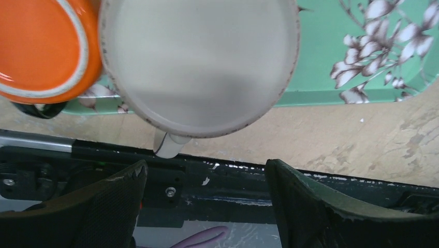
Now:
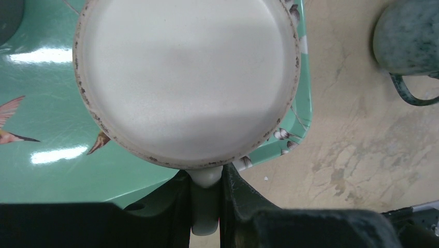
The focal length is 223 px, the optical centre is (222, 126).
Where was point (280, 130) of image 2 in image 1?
[399, 79]
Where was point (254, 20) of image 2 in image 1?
out of view
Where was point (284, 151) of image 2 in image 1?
[398, 99]
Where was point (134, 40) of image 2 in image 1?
out of view
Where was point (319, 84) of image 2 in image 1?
out of view
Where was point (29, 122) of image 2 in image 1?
out of view
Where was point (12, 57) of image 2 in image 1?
out of view
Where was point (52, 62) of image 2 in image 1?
out of view
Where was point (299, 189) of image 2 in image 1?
[380, 140]
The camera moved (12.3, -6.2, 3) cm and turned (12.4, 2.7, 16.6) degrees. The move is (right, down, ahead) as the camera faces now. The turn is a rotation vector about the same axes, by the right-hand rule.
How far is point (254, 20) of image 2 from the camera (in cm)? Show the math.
In image 1: out of view, so can't triangulate
Depth by eye: about 8.3 cm
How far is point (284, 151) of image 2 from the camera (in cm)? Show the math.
In image 1: (398, 99)
Lens distortion: small
Corrected for the turn = (398, 99) rotated by (-12.4, -2.7, -16.6) degrees = (370, 102)
Shift in x = 370 - 284 = 86 px
Pixels from centre = 370 - 222 = 148 px
Depth = (focal length * move right - pixels from centre * move ahead) / shift = (223 * 12.3 - 148 * 3) / 86 = (2742.9 - 444) / 86 = 2298.9 / 86 = 26.7 cm
